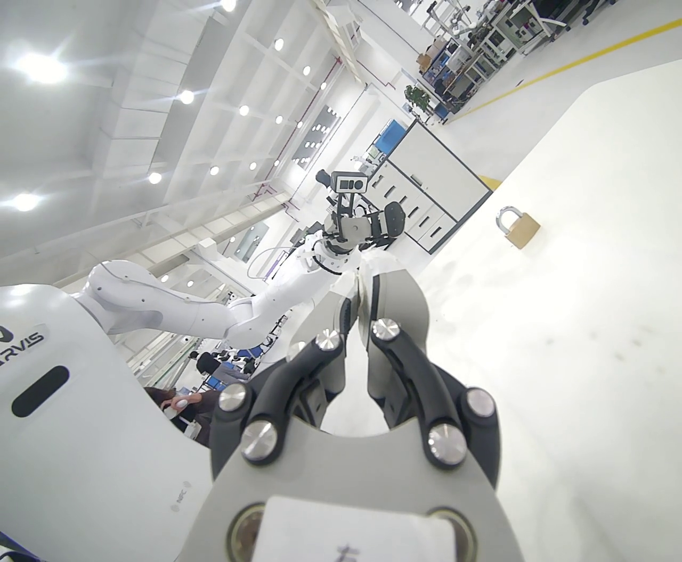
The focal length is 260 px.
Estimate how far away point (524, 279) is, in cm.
33.7
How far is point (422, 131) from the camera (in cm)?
220.9
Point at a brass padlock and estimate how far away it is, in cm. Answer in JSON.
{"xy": [524, 227], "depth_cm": 37.2}
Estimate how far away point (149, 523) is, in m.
0.286
